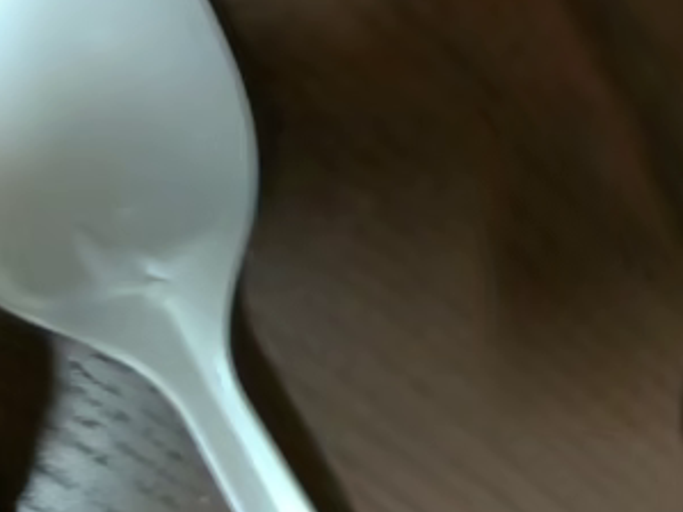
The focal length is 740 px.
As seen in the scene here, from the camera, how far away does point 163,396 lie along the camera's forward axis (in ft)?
0.307

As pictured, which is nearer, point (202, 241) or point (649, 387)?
point (202, 241)

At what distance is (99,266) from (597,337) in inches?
2.54

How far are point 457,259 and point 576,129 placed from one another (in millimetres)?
21

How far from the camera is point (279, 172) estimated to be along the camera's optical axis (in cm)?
8.4

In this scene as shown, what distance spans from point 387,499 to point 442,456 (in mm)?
10

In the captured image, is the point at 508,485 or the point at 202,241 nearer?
the point at 202,241

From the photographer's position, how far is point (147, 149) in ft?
0.255

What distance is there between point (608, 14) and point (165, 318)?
6.1 centimetres

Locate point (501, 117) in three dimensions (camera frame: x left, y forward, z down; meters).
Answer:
(-0.018, 0.086, -0.016)

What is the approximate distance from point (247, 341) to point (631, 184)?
5.1 cm

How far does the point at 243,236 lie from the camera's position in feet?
0.276

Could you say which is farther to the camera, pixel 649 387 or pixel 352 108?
pixel 649 387

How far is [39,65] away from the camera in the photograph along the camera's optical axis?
0.072 metres

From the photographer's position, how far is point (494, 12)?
8.1cm

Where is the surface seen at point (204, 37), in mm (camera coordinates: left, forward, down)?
(14, 74, -22)

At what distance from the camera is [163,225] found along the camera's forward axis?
8.2 cm

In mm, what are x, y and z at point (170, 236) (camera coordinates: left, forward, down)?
(19, 83, -2)

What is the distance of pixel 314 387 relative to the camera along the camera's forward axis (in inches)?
3.79

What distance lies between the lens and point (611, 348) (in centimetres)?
10.1

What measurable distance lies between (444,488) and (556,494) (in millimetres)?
18
